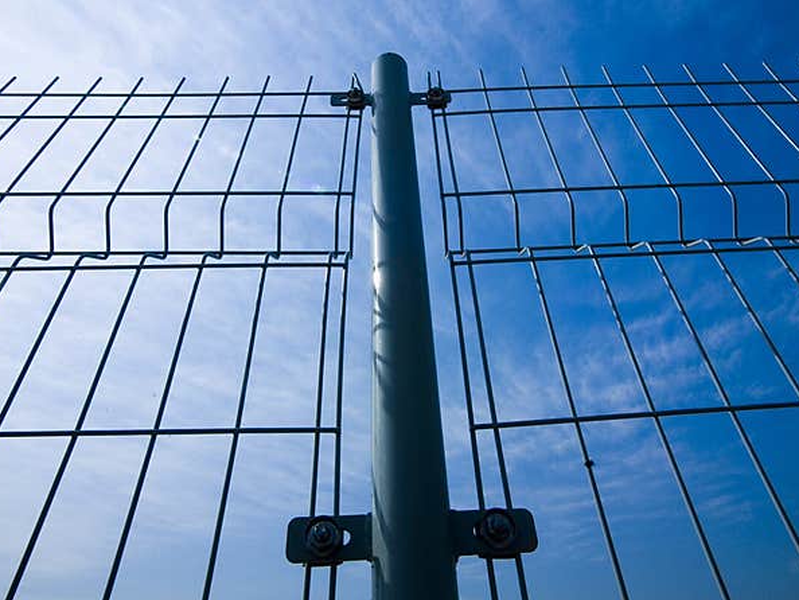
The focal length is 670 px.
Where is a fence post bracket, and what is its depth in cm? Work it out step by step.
Position in the image: (462, 534)
Edge pixels: (284, 545), (534, 532)
Span in pixels = √((534 - 284)² + (545 - 532)²) = 250 px
True span ≈ 15.8 cm
Depth = focal length × true span / span in pixels = 670 × 15.8 / 250 = 42.3 cm
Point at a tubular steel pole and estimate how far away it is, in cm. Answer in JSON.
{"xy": [404, 377], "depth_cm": 46.4}
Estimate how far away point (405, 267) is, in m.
0.520
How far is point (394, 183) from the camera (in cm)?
57.6
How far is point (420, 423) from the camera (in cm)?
44.5
